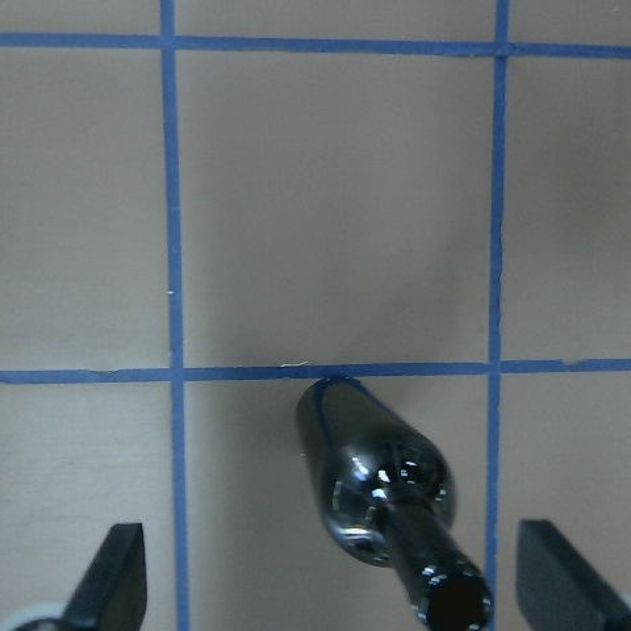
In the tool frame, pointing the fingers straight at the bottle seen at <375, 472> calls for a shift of 3.3 centimetres right and 3.0 centimetres down.
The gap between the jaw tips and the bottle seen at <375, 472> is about 13.6 centimetres.
